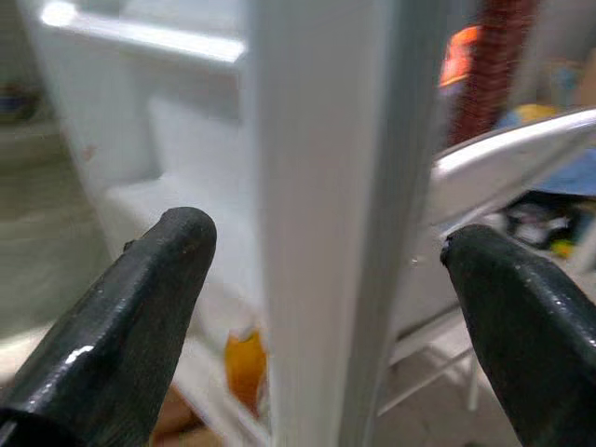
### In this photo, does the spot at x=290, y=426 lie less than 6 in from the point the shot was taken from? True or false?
False.

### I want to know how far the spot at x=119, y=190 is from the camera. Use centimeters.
About 45.9 cm.

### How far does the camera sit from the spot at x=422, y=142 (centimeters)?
About 18.6 cm.

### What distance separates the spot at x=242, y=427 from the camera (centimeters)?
About 51.3 cm.

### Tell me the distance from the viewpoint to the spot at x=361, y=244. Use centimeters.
About 21.1 cm.

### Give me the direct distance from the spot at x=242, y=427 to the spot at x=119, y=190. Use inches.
About 14.1 in.

